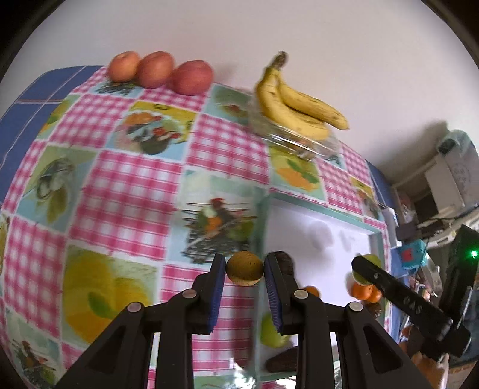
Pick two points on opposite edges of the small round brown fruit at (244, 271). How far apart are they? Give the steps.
Real size ≈ 2.3 cm
Edges: (244, 250), (244, 286)
Size in pixels = 286 − 250 = 36 px
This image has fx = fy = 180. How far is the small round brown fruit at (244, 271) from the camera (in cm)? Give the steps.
Depth = focal length × real size ÷ size in pixels = 180 × 2.3 ÷ 36 = 11.5 cm
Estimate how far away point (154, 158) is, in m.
0.209
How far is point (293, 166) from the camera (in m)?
0.306
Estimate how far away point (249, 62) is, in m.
0.296
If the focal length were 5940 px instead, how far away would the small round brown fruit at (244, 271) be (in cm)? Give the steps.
Depth = focal length × real size ÷ size in pixels = 5940 × 2.3 ÷ 36 = 379.5 cm
